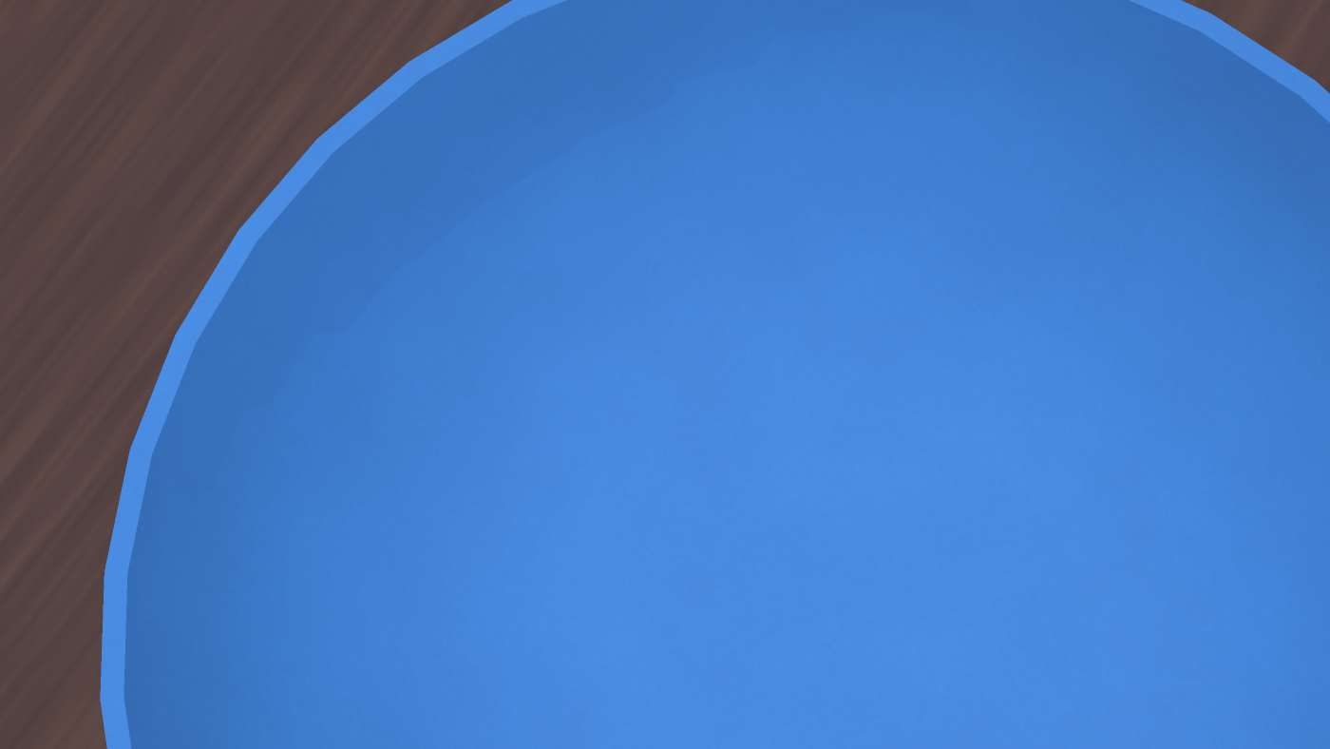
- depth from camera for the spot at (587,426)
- Its depth is about 14.2 inches.
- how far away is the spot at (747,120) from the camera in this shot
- About 13.8 inches.
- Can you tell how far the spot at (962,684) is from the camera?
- Somewhere near 13.7 inches.
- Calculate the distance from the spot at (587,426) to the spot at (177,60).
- My estimate is 3.7 inches.
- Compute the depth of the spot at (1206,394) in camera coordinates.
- It's about 13.6 inches away.
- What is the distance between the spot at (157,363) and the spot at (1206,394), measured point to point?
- approx 6.2 inches
